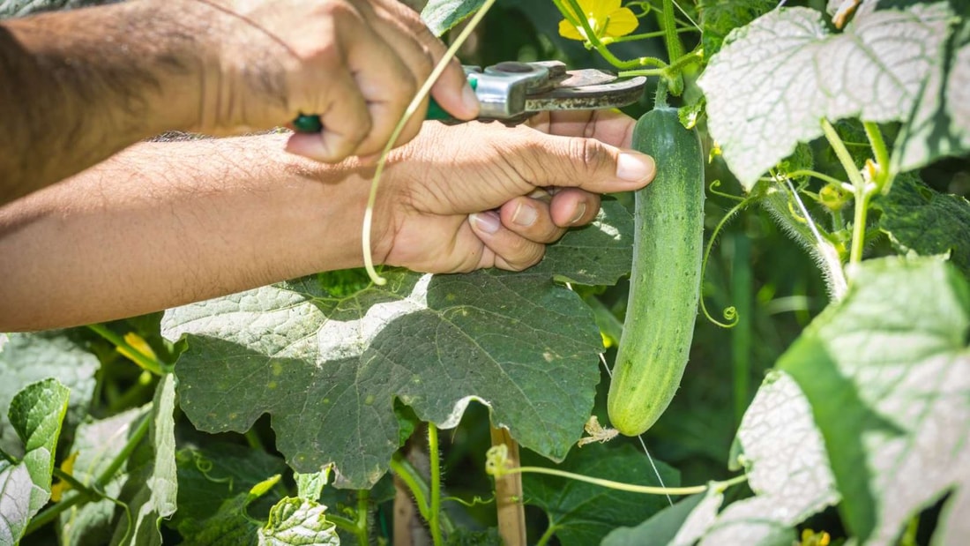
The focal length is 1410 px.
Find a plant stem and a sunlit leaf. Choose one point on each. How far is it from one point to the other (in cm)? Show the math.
Plant stem: pixel (609, 482), depth ≈ 68.9 cm
Sunlit leaf: pixel (404, 358), depth ≈ 73.4 cm
Gap in the image plane ≈ 11.8 cm
Depth gap = 73.4 - 68.9 = 4.5 cm
Total distance = sqrt(gap in the image plane^2 + depth gap^2) = sqrt(11.8^2 + 4.5^2) = 12.6 cm
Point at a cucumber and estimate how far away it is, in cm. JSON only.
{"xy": [660, 273], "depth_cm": 69.1}
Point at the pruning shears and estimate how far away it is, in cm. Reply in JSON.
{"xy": [529, 93], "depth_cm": 68.3}
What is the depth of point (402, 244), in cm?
77.3
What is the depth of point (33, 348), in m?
0.95
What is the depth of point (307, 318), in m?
0.78
